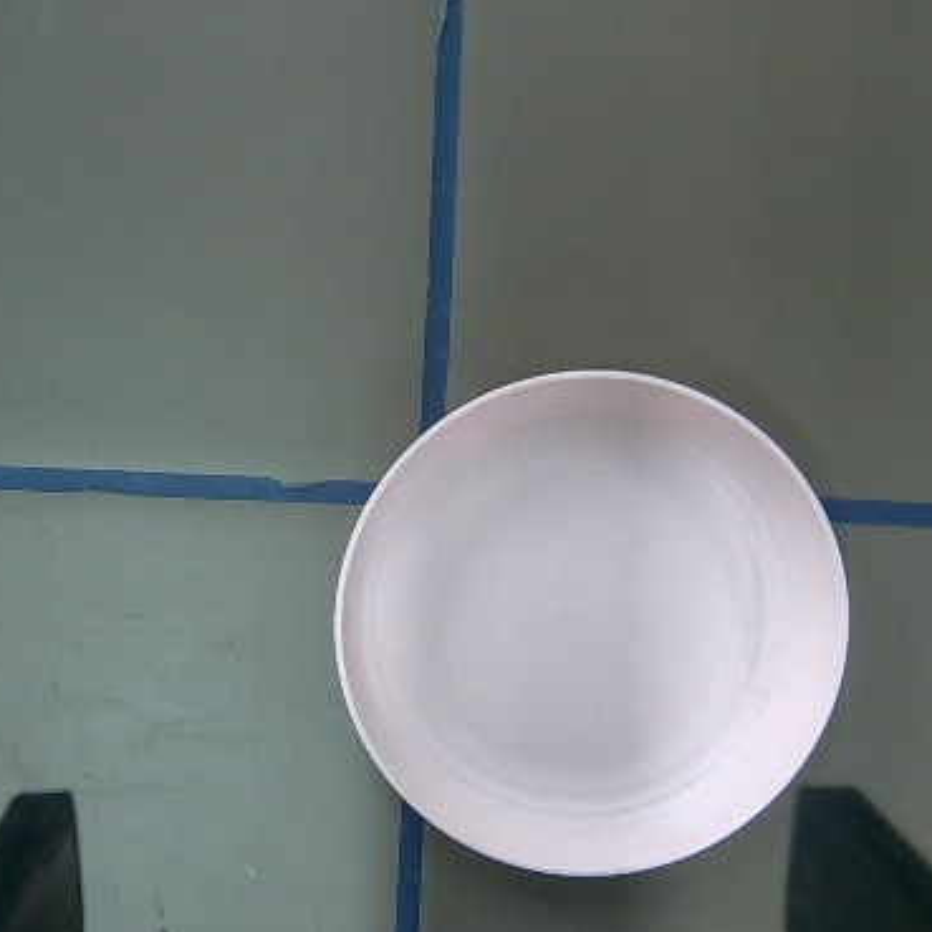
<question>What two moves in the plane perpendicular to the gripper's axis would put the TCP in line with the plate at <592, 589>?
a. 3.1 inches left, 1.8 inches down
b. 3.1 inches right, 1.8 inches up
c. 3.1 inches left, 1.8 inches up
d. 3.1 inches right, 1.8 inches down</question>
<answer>d. 3.1 inches right, 1.8 inches down</answer>
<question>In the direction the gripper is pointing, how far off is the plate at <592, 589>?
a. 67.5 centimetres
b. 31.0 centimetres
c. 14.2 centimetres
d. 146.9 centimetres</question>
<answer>b. 31.0 centimetres</answer>
